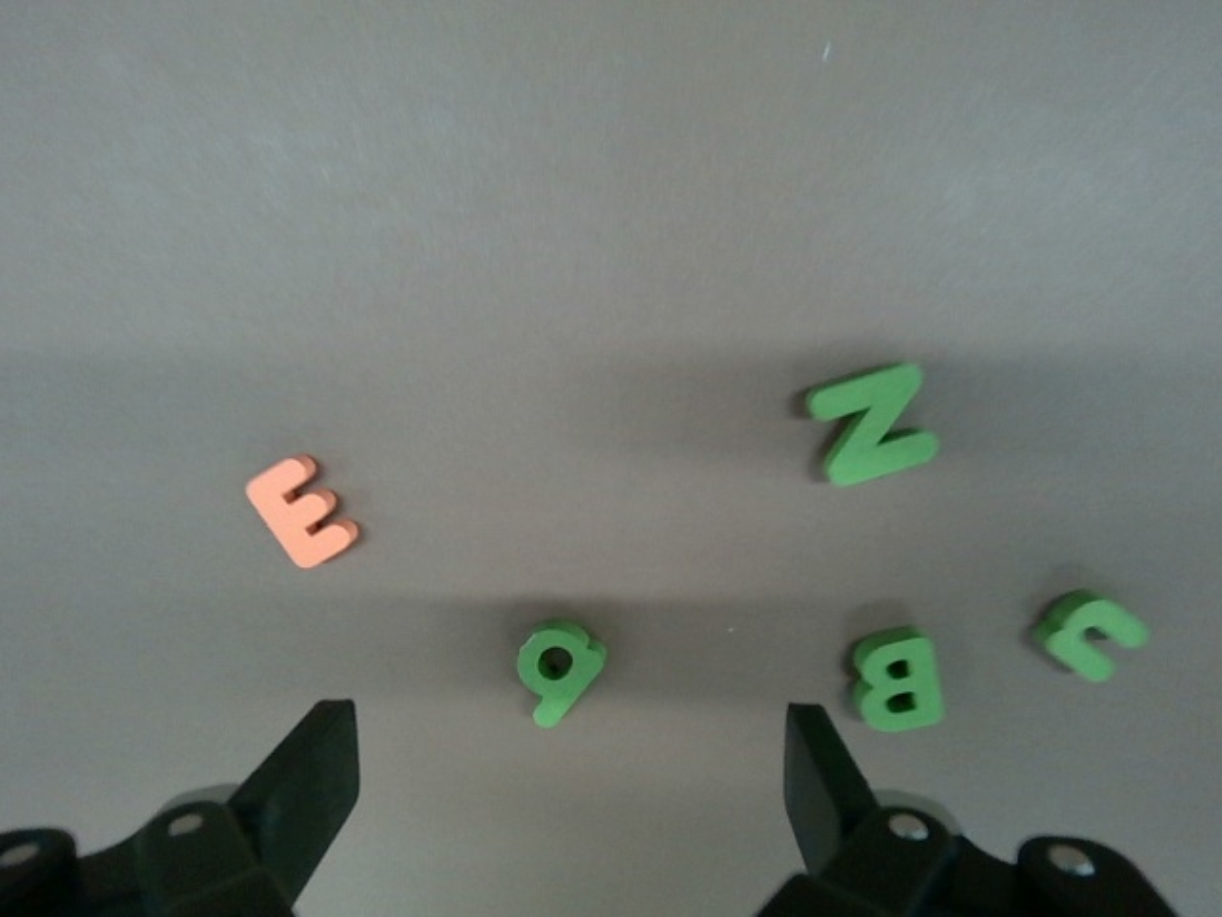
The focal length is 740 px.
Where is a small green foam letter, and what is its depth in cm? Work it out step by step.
Position in the image: (1079, 612)
Edges: (1061, 662), (1118, 605)
Span in pixels = √((1118 − 1061)² + (662 − 605)²) = 81 px
Physical span ≈ 2.4 cm
Depth = focal length × physical span ÷ span in pixels = 740 × 2.4 ÷ 81 = 21.9 cm
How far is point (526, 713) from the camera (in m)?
0.245
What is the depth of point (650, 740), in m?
0.247
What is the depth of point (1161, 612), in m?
0.233
